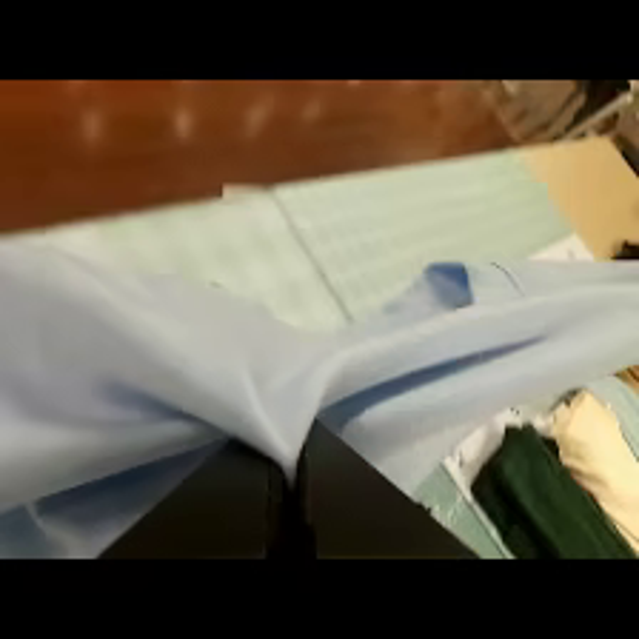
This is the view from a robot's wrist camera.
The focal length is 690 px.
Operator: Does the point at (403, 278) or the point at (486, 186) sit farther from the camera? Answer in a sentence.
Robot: The point at (486, 186) is farther.
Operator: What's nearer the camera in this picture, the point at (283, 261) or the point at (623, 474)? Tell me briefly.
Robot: Looks like the point at (283, 261).
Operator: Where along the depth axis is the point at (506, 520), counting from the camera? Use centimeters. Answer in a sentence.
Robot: That's 99.7 cm.
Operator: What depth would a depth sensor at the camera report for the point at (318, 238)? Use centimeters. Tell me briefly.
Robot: Maybe 107.3 cm.
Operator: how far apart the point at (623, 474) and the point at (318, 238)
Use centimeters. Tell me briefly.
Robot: Roughly 68.1 cm.
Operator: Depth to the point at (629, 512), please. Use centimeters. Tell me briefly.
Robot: 116.8 cm.
